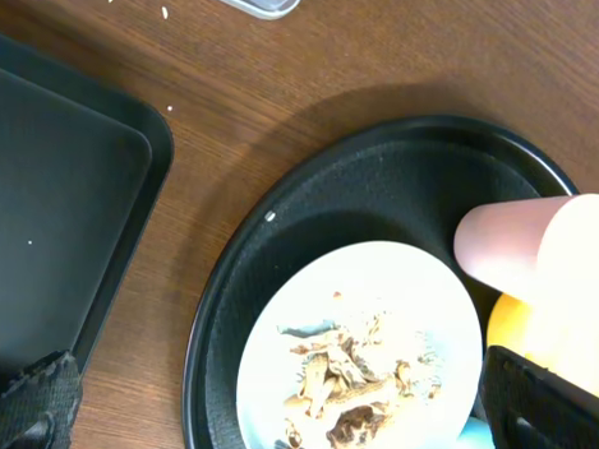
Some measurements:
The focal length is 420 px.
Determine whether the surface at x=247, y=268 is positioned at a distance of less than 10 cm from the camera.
No
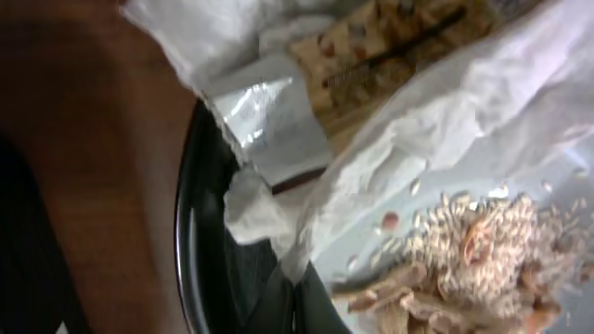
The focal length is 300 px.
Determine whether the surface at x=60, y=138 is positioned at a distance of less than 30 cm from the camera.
Yes
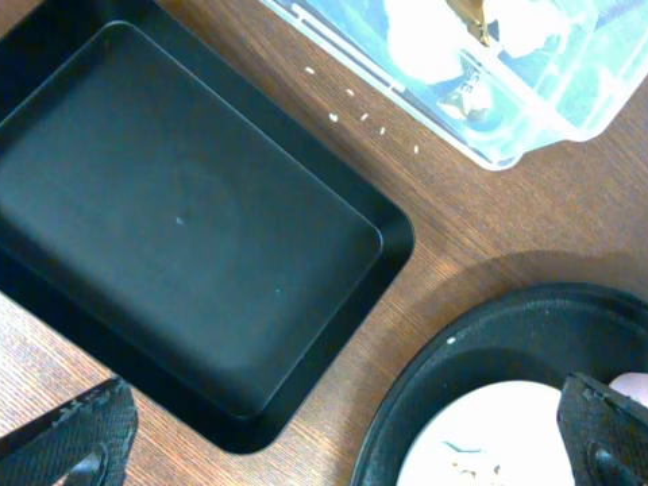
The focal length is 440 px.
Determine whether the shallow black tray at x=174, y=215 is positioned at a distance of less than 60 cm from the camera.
Yes
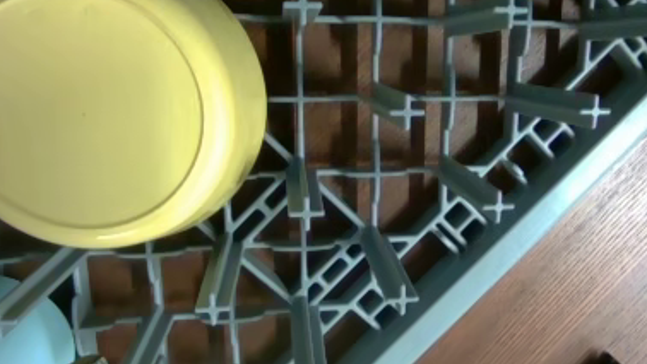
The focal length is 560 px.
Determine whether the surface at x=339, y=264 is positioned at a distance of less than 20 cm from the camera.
No
